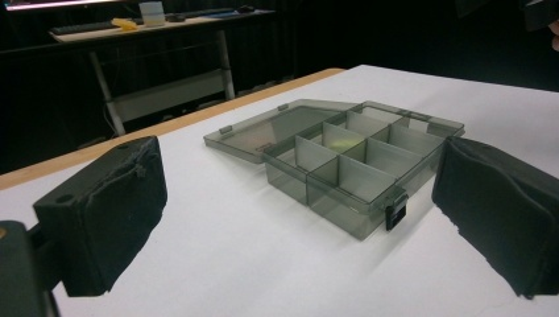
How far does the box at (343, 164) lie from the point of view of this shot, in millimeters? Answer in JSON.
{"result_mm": 281}
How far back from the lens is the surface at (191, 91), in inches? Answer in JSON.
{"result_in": 70.1}
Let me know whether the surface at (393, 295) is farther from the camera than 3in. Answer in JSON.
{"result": true}
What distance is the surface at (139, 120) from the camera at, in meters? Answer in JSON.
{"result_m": 1.794}
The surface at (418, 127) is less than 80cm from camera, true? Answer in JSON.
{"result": true}
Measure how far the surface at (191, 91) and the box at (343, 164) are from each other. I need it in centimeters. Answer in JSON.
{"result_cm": 167.4}
